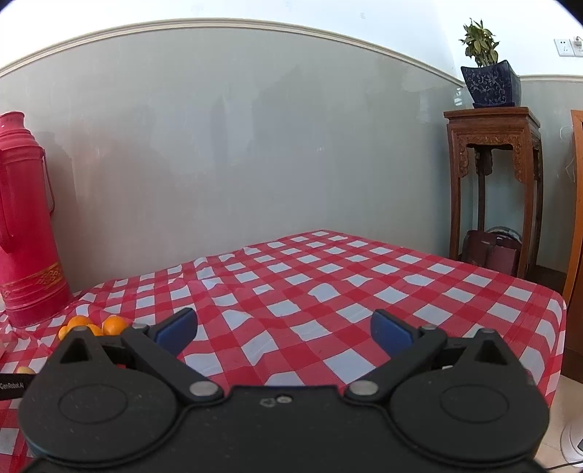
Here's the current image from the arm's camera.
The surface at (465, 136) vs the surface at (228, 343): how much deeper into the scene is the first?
0.410 m

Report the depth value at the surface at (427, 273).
0.330 m

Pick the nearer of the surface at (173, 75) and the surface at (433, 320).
The surface at (433, 320)

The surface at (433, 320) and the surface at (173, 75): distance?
0.610 m

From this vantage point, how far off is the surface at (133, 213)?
0.470 m

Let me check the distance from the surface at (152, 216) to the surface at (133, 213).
0.041 m

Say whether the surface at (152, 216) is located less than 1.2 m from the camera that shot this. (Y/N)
Y

